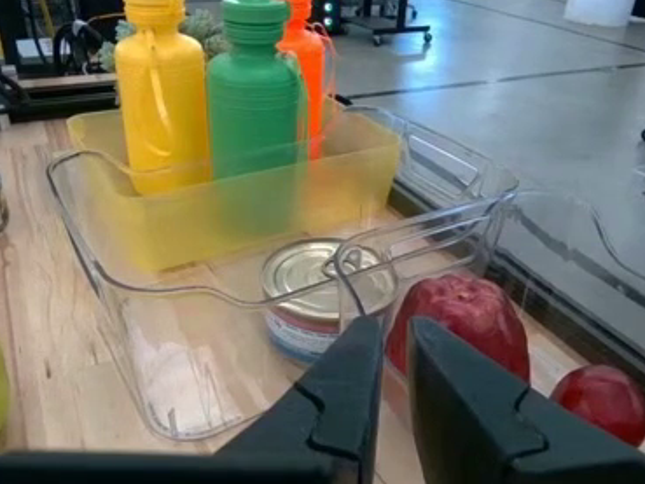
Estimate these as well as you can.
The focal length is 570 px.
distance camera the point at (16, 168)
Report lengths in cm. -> 57 cm, roughly.
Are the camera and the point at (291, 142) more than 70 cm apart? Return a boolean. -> False
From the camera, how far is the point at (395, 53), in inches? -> It's about 179 in away.
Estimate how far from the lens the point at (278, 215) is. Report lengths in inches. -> 18 in from the camera.
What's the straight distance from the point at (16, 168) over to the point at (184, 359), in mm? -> The distance is about 342 mm.
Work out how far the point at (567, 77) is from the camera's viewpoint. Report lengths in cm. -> I'd estimate 421 cm.
